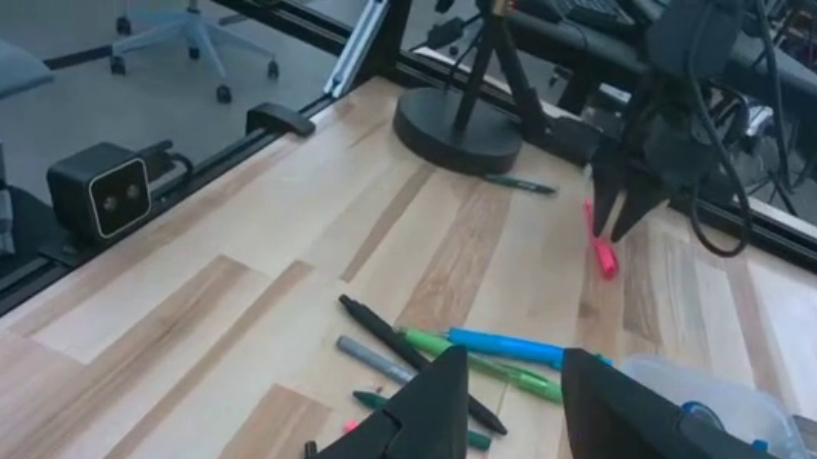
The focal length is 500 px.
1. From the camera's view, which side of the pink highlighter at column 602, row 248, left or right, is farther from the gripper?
Right
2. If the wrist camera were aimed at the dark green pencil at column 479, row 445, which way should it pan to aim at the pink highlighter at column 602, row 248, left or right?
Right
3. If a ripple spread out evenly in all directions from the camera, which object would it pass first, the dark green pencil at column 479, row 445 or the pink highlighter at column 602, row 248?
The dark green pencil
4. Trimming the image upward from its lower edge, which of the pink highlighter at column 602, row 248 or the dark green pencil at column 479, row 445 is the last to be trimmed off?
The pink highlighter
